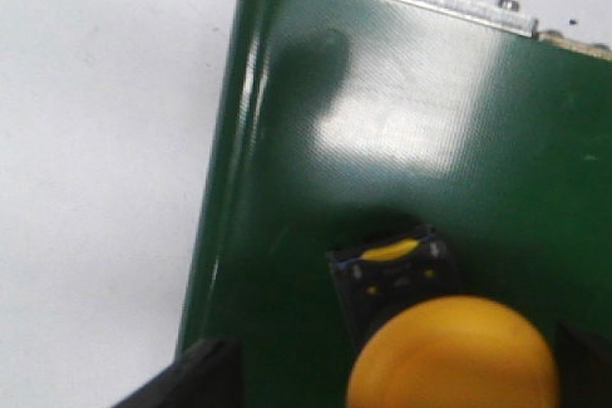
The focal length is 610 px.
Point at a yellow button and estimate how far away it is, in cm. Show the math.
Pixel: (453, 393)
Opposite edges: (346, 401), (558, 401)
Apparent size = 558 - 346 = 212 px
True size ~ 4.4 cm
Depth = focal length * true size / apparent size = 610 * 4.4 / 212 = 12.7 cm
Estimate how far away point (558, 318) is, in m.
0.193
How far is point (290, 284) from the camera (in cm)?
17.6
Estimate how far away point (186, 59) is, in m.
0.222
